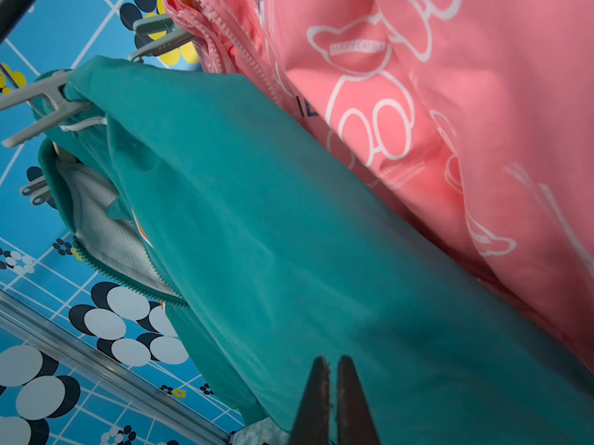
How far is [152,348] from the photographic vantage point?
0.78m

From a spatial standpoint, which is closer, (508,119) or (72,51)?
(508,119)

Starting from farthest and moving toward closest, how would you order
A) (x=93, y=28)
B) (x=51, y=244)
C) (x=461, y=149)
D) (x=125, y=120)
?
(x=51, y=244) → (x=93, y=28) → (x=125, y=120) → (x=461, y=149)

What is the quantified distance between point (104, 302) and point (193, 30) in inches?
26.39

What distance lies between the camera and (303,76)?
5.61 inches

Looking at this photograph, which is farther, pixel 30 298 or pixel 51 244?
pixel 30 298

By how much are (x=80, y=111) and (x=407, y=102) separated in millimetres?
198

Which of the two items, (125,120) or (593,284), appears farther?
(125,120)

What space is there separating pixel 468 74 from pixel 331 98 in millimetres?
69

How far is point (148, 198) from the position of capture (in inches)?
6.90

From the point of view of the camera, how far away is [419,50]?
0.10 meters

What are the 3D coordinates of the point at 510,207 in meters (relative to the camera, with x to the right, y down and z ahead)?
(0.078, -0.005, 0.101)

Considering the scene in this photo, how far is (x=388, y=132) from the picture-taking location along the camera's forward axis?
134 millimetres

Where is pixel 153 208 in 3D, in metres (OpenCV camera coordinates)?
(-0.080, -0.008, 0.174)

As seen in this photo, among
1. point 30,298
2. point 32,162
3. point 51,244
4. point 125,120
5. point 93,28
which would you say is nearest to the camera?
point 125,120

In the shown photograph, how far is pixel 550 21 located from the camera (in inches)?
2.27

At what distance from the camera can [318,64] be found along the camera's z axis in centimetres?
13.5

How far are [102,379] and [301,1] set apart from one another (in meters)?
0.94

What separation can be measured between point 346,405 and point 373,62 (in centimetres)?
12.2

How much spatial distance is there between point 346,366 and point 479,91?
0.281 ft

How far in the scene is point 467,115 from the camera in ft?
0.29

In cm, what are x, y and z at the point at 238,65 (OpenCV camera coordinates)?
(-4.6, -12.0, 24.0)

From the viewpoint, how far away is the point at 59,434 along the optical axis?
2.318 feet
